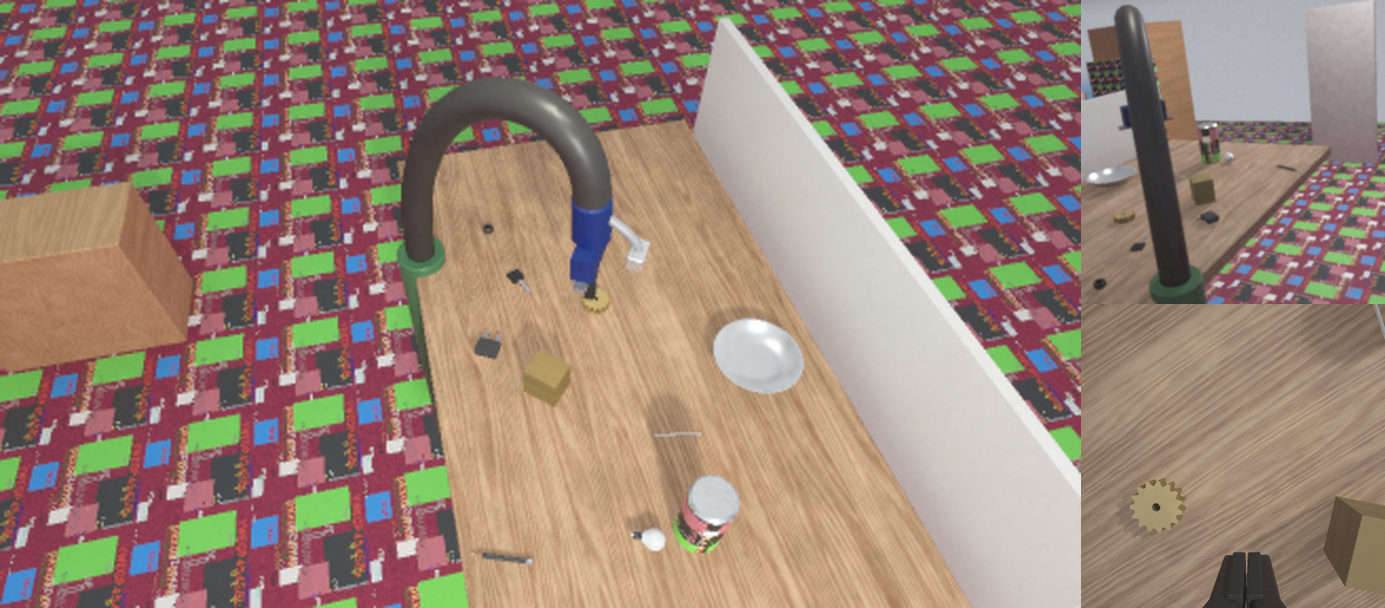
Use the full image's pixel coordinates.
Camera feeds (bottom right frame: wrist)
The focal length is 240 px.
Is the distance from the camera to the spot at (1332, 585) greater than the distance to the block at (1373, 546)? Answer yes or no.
Yes.
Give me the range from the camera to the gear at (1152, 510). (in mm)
239 mm.
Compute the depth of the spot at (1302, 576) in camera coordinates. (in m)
0.246 m.
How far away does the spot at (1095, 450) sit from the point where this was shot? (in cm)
25.4 cm.
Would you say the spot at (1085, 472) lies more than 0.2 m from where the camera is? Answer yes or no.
Yes.
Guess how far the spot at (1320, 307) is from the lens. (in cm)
22.3 cm.
